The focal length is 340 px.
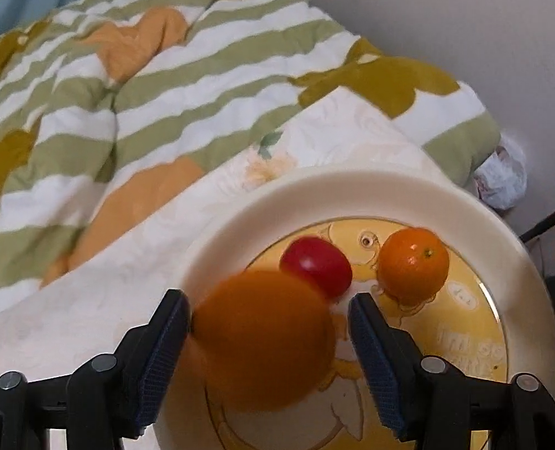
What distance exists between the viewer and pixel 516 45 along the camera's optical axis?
440 millimetres

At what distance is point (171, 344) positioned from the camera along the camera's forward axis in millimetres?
93

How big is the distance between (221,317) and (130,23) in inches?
30.27

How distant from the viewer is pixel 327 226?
18.2 centimetres

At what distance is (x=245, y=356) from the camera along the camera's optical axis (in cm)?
10.2

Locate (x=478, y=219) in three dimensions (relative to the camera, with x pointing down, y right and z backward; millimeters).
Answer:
(-2, 110, -163)

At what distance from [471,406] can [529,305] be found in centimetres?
12.0

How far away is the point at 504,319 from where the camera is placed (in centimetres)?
15.7

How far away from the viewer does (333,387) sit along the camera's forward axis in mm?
146

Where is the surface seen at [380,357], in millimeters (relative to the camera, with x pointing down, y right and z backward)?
(36, 27, -83)

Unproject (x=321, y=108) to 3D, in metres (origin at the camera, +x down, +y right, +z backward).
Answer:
(-0.081, 0.031, -0.226)

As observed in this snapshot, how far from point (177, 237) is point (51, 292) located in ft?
0.308

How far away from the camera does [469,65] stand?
0.560 meters

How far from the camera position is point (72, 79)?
17.58 inches

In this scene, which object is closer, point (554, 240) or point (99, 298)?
point (99, 298)

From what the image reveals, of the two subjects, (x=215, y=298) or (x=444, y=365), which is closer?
(x=444, y=365)

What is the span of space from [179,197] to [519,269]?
211 mm

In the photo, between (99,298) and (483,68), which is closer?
(99,298)

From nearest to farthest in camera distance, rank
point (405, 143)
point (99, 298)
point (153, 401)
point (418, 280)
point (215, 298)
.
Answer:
point (153, 401) < point (215, 298) < point (418, 280) < point (99, 298) < point (405, 143)

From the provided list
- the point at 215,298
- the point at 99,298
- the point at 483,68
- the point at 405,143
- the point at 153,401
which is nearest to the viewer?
the point at 153,401

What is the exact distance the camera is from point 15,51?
582mm

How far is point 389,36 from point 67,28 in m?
0.781

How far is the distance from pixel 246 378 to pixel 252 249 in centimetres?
7.4
